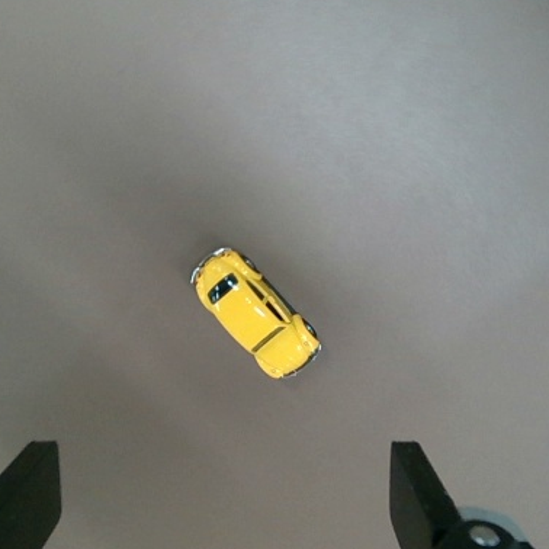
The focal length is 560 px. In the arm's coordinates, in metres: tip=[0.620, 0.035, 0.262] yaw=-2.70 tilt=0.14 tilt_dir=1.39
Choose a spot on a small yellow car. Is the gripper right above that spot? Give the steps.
Small yellow car: at (233, 288)
Spot straight below the gripper: (277, 249)
Gap right in the picture ~ -0.030 m
Gap up in the picture ~ -0.019 m
Picture right, in the arm's axes = (cos(yaw), sin(yaw)) = (cos(-2.70), sin(-2.70)) = (-0.904, -0.427)
Picture up, in the arm's axes = (-sin(yaw), cos(yaw)) = (0.427, -0.904)
Move = gap right * picture right + gap up * picture up = -0.030 * (-0.904, -0.427) + (-0.019) * (0.427, -0.904) = (0.019, 0.030) m
New position = tip + move = (0.620, 0.035) + (0.019, 0.030) = (0.639, 0.065) m
Distance to move = sqrt(0.019**2 + 0.030**2) = 0.036 m
Lined up (within 0.02 m)? 0.036 >= 0.02, so no
